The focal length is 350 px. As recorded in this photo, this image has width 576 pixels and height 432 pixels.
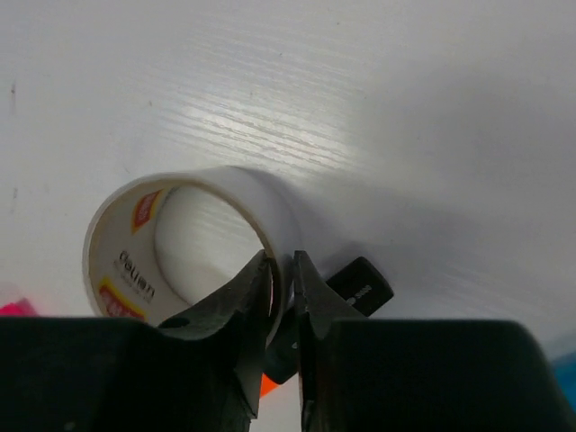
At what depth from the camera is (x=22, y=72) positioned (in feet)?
0.592

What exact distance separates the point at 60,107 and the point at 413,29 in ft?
0.574

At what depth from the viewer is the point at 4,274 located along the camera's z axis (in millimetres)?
208

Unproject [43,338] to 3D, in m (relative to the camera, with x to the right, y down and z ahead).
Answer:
(-0.024, 0.012, 0.033)

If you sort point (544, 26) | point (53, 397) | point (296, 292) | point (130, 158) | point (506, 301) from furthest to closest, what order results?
point (130, 158), point (506, 301), point (544, 26), point (296, 292), point (53, 397)

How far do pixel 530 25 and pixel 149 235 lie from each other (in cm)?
19.1

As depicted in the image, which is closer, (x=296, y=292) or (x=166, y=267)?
(x=296, y=292)

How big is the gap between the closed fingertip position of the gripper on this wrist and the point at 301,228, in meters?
0.025

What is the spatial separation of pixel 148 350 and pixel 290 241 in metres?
0.122

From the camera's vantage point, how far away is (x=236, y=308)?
0.086 metres

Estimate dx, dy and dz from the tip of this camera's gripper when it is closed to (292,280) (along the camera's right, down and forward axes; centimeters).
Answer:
(0.4, 0.9, 0.1)

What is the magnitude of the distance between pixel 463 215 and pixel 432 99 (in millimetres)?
52

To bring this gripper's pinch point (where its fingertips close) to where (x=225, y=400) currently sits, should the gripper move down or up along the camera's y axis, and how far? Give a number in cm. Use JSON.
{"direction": "down", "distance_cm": 1.7}

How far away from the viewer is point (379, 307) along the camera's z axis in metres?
0.160

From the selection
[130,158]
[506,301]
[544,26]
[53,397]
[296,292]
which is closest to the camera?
[53,397]

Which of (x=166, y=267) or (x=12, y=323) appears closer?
(x=12, y=323)

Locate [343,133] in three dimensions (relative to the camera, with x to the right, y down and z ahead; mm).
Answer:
(21, -35, 157)

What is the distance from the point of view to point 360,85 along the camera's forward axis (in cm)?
15.2

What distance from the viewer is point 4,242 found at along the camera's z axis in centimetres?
20.3

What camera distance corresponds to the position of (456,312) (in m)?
0.163

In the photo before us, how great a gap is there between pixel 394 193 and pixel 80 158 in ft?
0.527

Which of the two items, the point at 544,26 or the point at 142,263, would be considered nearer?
the point at 544,26

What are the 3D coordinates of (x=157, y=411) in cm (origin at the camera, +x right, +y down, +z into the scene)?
(-1.6, 2.3, 4.1)

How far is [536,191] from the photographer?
0.147 metres

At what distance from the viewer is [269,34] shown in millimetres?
155

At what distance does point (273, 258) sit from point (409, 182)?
0.228ft

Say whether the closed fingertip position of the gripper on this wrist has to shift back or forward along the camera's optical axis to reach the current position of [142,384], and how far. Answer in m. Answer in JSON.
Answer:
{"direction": "back", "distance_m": 0.112}
